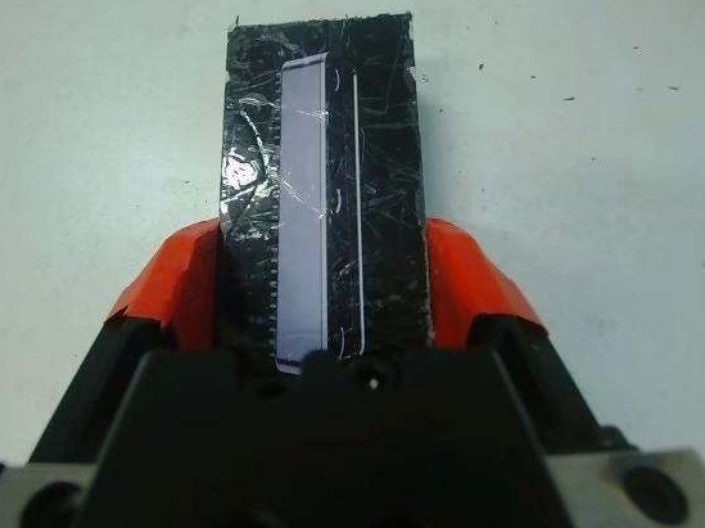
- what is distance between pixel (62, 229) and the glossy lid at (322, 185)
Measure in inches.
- ~4.8 in
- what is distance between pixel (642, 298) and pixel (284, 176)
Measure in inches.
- ~5.2 in
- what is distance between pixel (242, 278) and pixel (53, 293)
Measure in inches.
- ~3.9 in
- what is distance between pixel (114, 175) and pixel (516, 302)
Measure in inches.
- ~6.5 in
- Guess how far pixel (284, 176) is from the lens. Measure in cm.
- ~11.8 cm
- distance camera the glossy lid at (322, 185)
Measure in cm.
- ~11.7 cm
